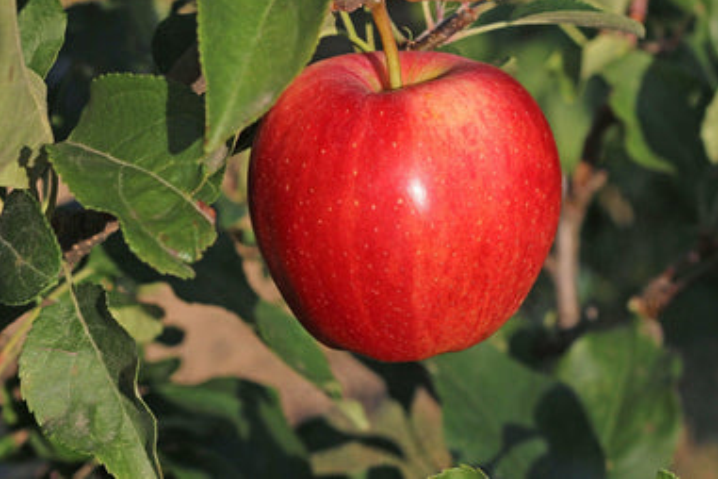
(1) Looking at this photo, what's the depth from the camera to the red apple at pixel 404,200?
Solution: 37.8 cm
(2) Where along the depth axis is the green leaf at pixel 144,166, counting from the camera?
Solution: 36.3 cm
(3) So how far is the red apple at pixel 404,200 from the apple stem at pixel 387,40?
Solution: 4.3 cm
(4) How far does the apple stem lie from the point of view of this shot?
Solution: 38.9 cm
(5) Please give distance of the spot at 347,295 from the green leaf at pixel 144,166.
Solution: 6.4 cm
